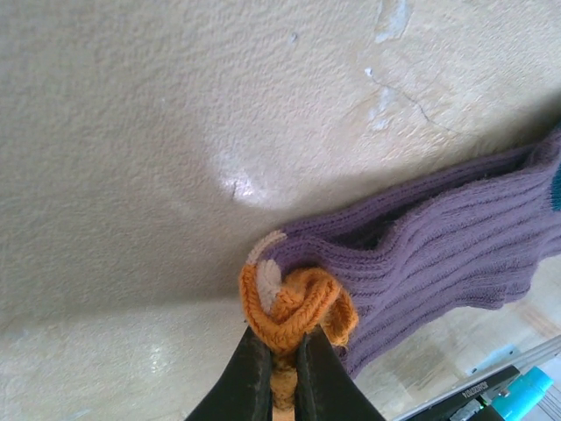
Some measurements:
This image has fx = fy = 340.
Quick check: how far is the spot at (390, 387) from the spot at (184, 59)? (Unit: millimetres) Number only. 237
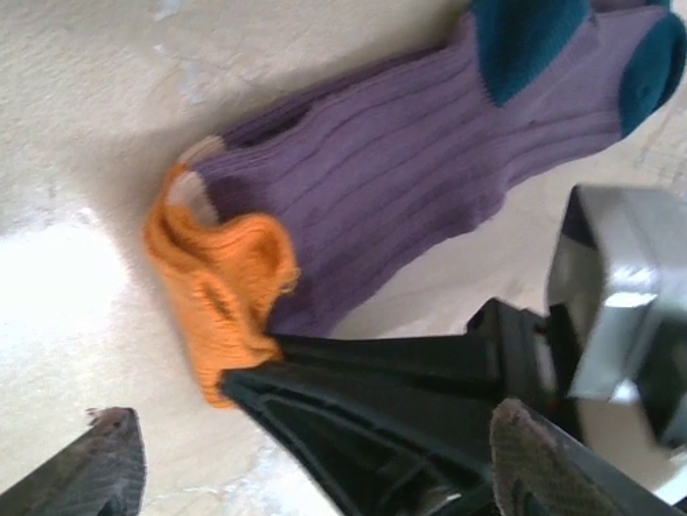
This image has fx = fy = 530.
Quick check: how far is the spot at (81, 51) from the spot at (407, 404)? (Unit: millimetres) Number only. 118
